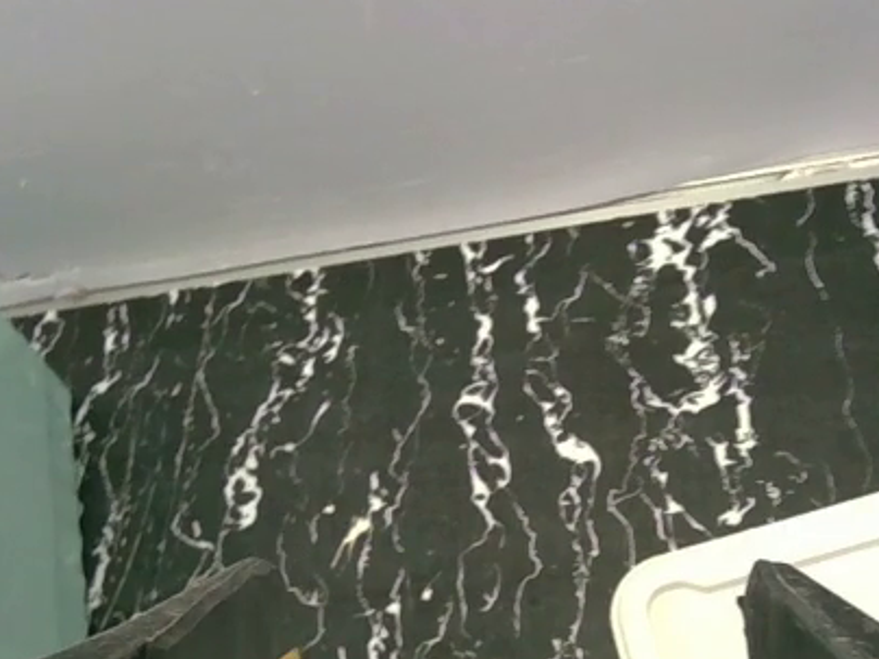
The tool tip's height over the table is 0.36 metres.
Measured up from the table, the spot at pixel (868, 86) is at 0.04 metres.
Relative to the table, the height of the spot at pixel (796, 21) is 0.10 metres.
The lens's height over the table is 0.50 metres.
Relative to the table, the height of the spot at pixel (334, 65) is 0.13 metres.
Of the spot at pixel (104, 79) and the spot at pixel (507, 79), the spot at pixel (104, 79) is higher.
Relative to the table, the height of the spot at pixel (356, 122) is 0.09 metres.
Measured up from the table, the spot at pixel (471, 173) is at 0.03 metres.
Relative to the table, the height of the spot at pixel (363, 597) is 0.00 metres.
